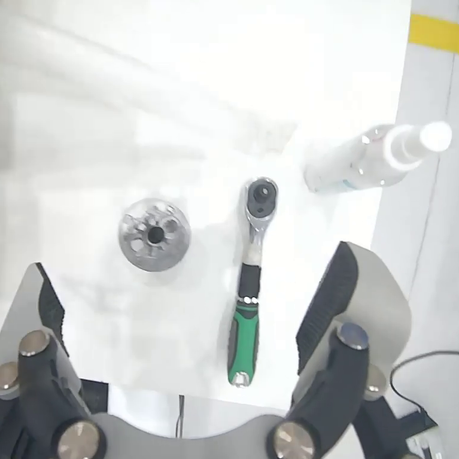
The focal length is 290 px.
Input: Splitting the image with a vertical line between the spray bottle @ (352, 164) and the metal disc, is the spray bottle @ (352, 164) in the left or right part?
Output: right
Input: If you push the metal disc toward the centre of the photo, on which side of it are you, right or left?
Output: left
Input: Which of the metal disc or the spray bottle @ (352, 164) leaves more empty space between itself and the bottom of the image?
Output: the spray bottle
